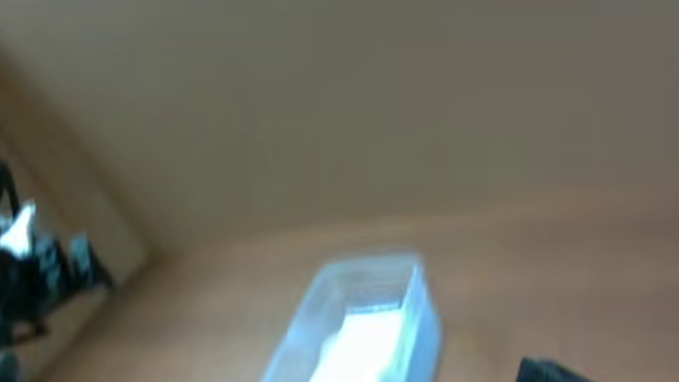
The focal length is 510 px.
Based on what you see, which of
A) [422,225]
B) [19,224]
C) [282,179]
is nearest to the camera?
[19,224]

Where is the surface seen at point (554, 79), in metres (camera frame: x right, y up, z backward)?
(0.246, 0.129, -0.619)

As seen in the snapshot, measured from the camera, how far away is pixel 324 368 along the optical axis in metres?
0.528

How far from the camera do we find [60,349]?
958 mm

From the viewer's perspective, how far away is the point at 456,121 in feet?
2.274

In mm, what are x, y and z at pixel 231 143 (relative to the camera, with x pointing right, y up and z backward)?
(-185, 81, -860)

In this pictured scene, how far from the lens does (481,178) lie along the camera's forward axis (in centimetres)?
73.4

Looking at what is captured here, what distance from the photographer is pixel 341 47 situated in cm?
68.1

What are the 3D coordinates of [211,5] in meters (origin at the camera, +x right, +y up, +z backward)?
(-0.182, 0.263, -0.706)

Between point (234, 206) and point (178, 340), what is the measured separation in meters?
0.269

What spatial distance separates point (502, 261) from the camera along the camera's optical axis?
649 mm

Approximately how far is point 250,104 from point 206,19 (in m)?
0.143

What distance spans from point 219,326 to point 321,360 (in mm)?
289

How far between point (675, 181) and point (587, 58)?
0.188 meters

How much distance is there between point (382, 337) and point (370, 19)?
382 millimetres

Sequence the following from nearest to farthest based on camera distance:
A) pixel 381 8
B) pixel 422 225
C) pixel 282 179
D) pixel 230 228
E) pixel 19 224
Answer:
pixel 19 224 → pixel 381 8 → pixel 422 225 → pixel 282 179 → pixel 230 228

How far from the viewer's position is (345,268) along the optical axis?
23.56 inches

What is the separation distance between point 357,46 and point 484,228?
0.984 ft

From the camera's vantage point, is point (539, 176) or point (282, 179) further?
point (282, 179)

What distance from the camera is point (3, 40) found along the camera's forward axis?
35.34 inches

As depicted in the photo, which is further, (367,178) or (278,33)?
(367,178)

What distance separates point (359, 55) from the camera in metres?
0.681

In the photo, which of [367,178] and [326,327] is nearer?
[326,327]
